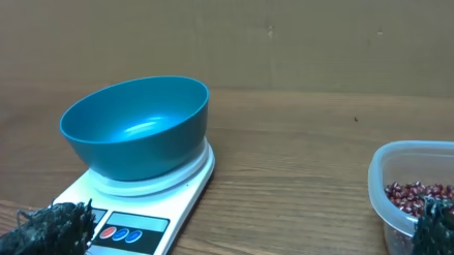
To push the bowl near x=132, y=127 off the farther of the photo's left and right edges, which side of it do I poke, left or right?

left

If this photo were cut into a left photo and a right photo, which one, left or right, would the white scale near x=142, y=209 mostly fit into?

left

